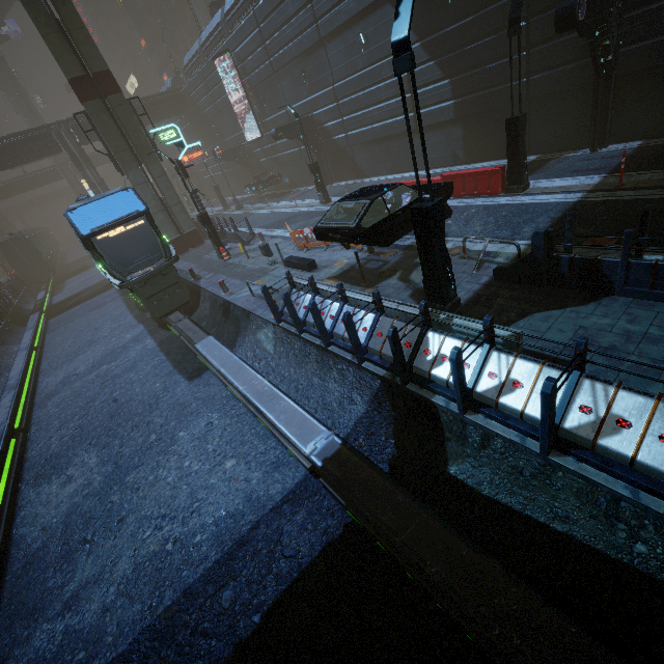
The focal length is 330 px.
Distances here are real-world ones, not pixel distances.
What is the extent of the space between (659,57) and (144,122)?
43.0 m

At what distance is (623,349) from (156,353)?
47.7 ft

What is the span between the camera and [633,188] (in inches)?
381

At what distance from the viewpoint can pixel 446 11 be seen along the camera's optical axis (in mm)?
14930

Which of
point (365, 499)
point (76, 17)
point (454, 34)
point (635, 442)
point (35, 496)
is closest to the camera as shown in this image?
point (635, 442)

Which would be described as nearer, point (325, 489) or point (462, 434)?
point (462, 434)

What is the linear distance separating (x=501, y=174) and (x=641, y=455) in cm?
1167

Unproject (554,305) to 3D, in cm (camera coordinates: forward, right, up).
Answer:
(666, 446, 53)

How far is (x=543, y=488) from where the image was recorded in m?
4.42

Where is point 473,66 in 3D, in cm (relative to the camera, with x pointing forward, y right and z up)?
(1522, 649, 1215)

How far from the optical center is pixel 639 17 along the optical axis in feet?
35.8

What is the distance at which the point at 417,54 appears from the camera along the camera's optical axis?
54.6 feet

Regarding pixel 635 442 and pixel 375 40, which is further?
pixel 375 40

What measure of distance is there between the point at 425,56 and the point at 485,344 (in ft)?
58.8

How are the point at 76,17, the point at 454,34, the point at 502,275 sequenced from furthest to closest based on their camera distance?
the point at 76,17, the point at 454,34, the point at 502,275

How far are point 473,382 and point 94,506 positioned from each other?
8790mm

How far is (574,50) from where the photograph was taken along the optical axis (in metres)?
12.5

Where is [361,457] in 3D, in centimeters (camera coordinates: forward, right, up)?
(567, 50, -213)

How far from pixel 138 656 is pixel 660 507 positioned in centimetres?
719

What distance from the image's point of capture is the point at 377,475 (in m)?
5.30

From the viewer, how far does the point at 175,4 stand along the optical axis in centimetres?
5044

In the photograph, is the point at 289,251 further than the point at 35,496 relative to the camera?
Yes

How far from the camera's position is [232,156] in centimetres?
3291
